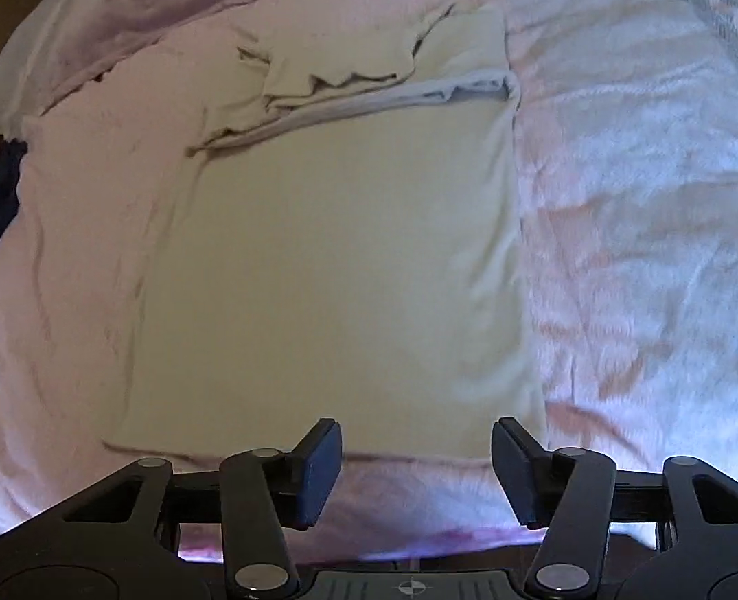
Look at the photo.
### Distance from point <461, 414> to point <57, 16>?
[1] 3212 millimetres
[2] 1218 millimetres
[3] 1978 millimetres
2

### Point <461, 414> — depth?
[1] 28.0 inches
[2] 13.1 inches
2

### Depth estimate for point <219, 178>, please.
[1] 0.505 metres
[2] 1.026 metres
1

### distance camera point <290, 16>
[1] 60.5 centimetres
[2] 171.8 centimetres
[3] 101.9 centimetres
1

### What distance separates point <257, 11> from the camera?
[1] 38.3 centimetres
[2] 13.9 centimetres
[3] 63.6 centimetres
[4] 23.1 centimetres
3

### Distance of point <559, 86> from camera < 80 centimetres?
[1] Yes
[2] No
1

